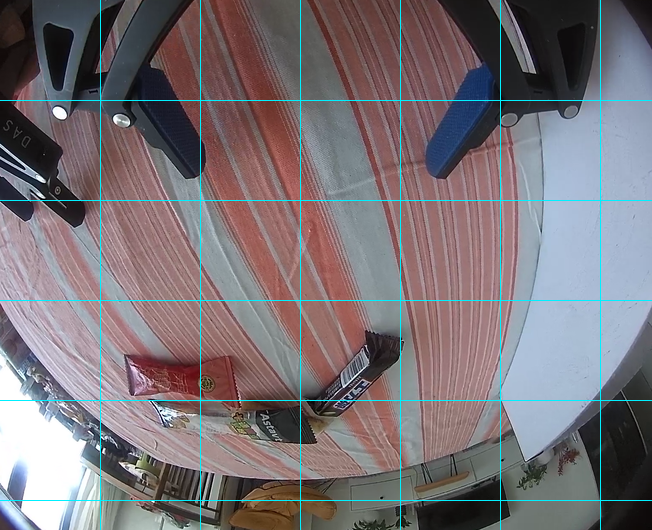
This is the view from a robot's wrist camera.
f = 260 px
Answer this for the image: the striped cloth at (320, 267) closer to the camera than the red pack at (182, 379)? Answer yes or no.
yes
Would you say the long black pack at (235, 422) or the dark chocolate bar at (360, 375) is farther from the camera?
the long black pack
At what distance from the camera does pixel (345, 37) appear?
~85 mm
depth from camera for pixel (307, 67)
~93 mm
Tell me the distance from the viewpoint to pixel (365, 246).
~139 mm
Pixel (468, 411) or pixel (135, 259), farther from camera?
pixel (468, 411)
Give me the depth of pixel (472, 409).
~251 mm
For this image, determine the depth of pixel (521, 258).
~143 mm
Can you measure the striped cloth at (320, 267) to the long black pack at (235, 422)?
~172 mm
